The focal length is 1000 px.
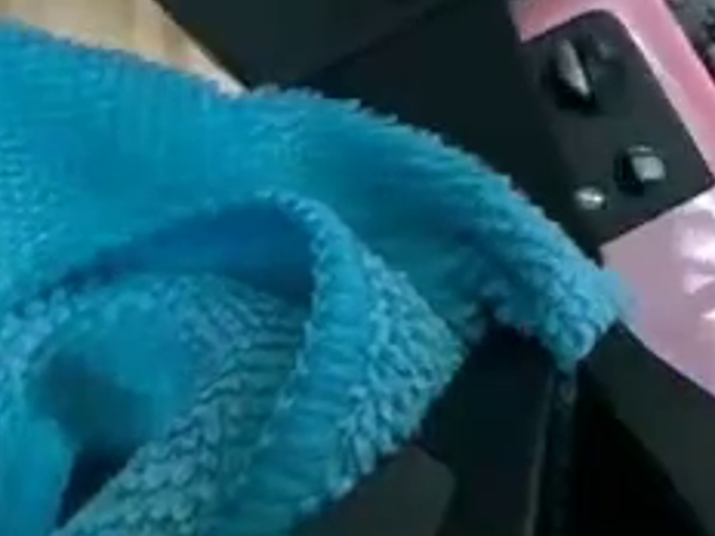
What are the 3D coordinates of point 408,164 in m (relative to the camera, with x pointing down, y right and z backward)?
(-0.010, 0.005, -0.100)

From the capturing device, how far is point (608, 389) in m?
0.083

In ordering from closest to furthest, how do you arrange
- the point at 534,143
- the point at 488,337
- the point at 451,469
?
the point at 451,469, the point at 488,337, the point at 534,143

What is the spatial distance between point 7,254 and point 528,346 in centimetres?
5.3

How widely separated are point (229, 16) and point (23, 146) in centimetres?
4.0

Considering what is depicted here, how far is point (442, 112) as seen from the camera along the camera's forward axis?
0.134 meters

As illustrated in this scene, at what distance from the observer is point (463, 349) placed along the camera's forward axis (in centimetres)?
9.4

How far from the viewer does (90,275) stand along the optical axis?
10.5 centimetres

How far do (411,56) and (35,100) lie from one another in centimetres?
4.9

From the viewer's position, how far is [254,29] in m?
0.139

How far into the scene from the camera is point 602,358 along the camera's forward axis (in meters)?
0.089

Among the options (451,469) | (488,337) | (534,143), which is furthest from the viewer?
(534,143)

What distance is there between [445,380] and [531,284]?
1.2 centimetres

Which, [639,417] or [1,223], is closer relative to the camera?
[639,417]

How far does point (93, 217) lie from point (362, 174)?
0.028 metres

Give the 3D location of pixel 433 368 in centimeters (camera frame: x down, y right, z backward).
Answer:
(0.9, 0.7, -9.1)

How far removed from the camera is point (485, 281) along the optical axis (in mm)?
96

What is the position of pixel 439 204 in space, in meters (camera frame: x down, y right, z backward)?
(-0.006, 0.008, -0.098)

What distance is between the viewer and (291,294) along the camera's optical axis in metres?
0.099

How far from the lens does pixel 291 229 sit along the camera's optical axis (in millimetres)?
99

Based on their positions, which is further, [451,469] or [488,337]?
[488,337]
